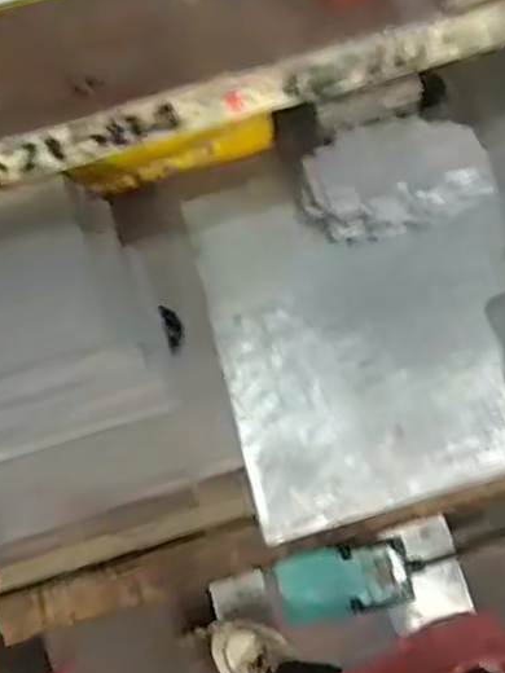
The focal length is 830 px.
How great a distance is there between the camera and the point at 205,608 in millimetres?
1369

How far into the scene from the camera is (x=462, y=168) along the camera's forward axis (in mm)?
574

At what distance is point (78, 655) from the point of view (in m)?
1.381

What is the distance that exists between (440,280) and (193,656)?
96.8 centimetres

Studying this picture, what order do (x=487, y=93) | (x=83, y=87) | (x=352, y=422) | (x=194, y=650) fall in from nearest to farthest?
(x=83, y=87), (x=352, y=422), (x=487, y=93), (x=194, y=650)

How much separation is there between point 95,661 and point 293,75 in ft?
3.694

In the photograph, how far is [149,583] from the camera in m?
1.362

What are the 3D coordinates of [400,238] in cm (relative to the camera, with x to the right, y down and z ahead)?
(11.2, -7.4, 61.4)

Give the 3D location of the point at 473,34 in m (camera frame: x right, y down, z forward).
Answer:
(0.150, -0.205, 0.542)

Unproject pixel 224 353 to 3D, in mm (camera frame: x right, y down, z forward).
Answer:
(-19, 11, 603)

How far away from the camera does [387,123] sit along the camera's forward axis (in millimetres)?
599

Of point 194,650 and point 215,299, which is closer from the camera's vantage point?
point 215,299

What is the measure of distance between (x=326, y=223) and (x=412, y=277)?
0.075 meters

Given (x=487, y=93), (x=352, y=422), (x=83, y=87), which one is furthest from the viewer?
(x=487, y=93)

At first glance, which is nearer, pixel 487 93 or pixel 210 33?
pixel 210 33

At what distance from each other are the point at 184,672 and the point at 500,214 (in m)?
1.024

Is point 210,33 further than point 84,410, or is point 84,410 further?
point 84,410

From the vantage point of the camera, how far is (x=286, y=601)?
1266 millimetres

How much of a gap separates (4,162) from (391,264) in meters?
0.280

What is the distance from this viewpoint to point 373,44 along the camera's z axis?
1.722 ft

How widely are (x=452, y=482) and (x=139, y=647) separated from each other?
0.953 m

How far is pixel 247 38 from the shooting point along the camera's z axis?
561mm

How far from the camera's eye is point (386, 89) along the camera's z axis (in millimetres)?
564
